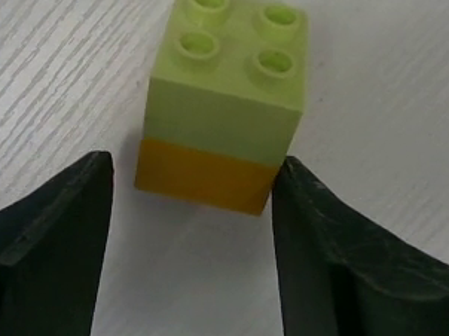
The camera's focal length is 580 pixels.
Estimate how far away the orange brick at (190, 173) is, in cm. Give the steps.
Real span ≈ 3.1 cm
Opposite edges: (138, 162), (270, 192)
Apparent span = √((270 - 138)² + (192 - 162)²) = 135 px
Depth = focal length · real span / apparent span = 580 · 3.1 / 135 = 13.3 cm
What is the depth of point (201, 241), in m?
0.165
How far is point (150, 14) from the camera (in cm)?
16.0
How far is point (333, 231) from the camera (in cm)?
9.3
